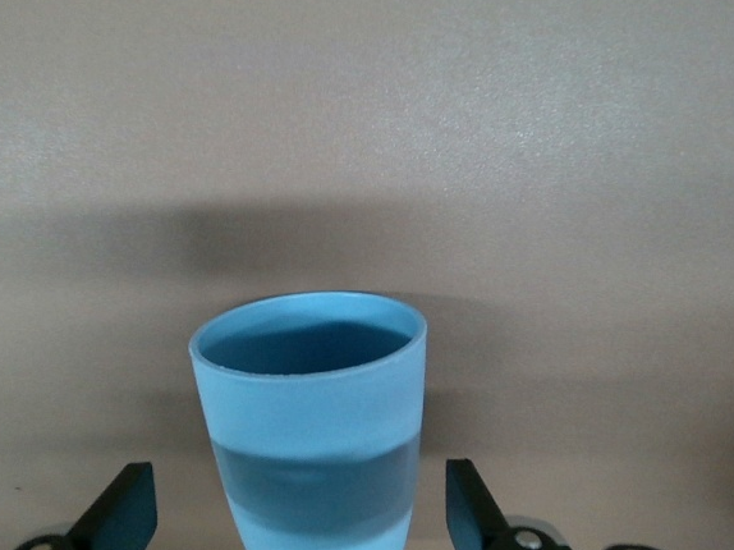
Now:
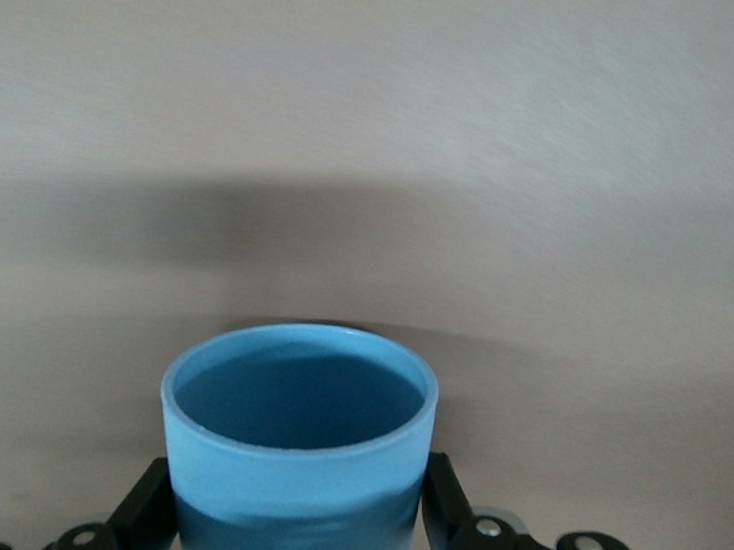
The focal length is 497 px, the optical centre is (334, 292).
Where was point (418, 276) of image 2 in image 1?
[358, 244]
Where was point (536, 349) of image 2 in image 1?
[475, 301]
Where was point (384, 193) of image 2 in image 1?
[317, 169]
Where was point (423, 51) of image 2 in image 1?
[338, 36]
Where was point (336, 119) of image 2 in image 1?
[267, 106]
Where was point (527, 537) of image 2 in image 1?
on the gripper
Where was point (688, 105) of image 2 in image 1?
[581, 62]
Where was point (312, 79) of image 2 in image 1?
[241, 72]
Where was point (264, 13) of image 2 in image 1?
[190, 16]
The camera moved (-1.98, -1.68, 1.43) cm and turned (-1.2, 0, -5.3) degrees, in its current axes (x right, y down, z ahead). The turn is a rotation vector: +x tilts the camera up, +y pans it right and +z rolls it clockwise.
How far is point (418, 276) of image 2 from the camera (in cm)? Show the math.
In image 1: (358, 244)
Lens distortion: small
Without the rotation = (358, 244) rotated by (1.2, 0, 5.3) degrees = (363, 236)
Parallax in x = 363 - 418 = -55 px
Pixels from centre = 363 - 334 = 29 px
Depth = (focal length × move right - pixels from centre × move ahead) / parallax = (497 × (-1.98) - 29 × 1.43) / (-55) = (-984.06 - 41.47) / (-55) = -1025.53 / (-55) = 18.6 cm
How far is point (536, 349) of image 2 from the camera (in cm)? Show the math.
In image 1: (475, 301)
Lens distortion: small
Without the rotation = (475, 301) rotated by (1.2, 0, 5.3) degrees = (474, 304)
Parallax in x = 474 - 536 = -62 px
Pixels from centre = 474 - 334 = 140 px
Depth = (focal length × move right - pixels from centre × move ahead) / parallax = (497 × (-1.98) - 140 × 1.43) / (-62) = (-984.06 - 200.2) / (-62) = -1184.26 / (-62) = 19.1 cm
